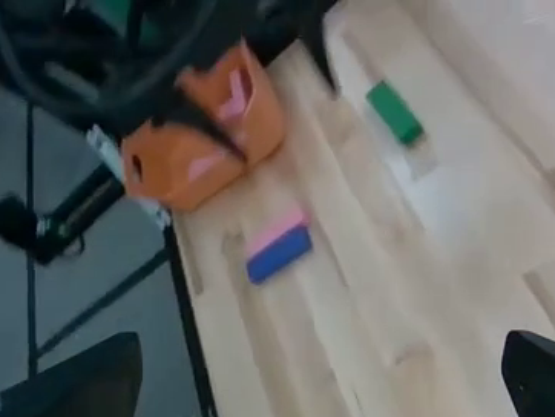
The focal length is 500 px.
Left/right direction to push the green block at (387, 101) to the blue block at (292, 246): left.
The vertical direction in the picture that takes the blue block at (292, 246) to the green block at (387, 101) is up.
